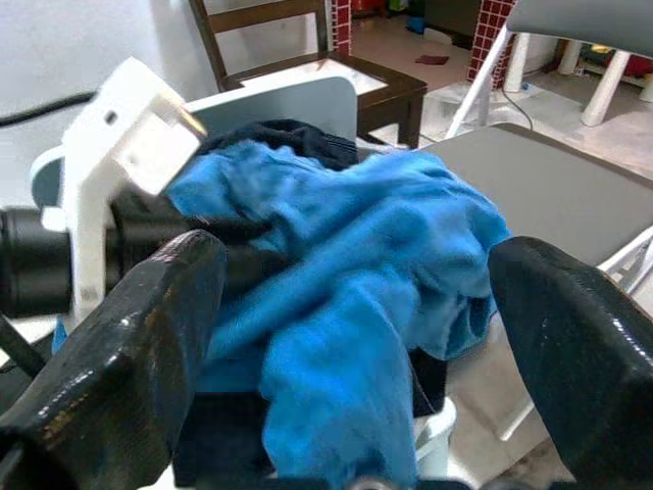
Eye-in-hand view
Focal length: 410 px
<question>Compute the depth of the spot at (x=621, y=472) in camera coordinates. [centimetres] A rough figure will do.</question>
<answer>6 centimetres</answer>
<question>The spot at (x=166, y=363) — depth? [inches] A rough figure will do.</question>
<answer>3 inches</answer>
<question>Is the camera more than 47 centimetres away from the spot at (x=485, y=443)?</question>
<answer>yes</answer>
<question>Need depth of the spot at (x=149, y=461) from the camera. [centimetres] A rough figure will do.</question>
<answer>7 centimetres</answer>
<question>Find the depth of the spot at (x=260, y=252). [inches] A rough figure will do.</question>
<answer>9 inches</answer>
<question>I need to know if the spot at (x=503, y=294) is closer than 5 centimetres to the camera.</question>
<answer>no</answer>
